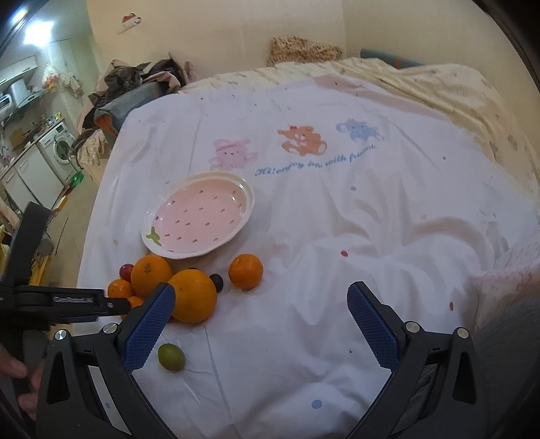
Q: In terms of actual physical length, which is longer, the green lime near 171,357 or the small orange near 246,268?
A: The small orange.
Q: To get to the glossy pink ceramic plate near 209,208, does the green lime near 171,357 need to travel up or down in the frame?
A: Up.
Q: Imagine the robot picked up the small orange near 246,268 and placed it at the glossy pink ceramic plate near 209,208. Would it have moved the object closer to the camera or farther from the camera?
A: Farther.
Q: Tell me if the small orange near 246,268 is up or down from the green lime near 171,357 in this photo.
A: Up.
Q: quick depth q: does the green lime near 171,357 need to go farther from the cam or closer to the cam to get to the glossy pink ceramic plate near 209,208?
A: Farther.
